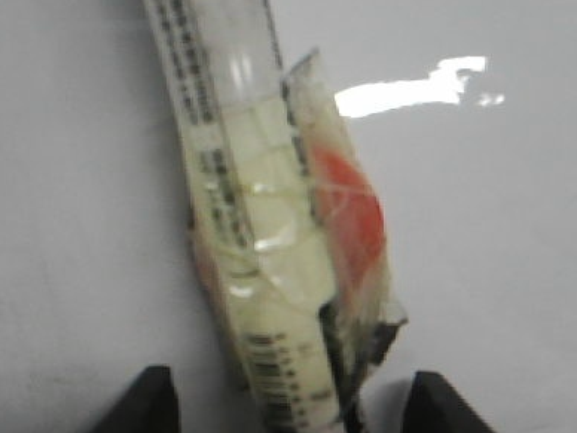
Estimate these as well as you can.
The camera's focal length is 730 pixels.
| depth at the marker at x=263, y=261 | 90 millimeters |
| depth at the spot at x=64, y=92 | 111 millimeters |
| depth at the spot at x=179, y=180 | 116 millimeters |
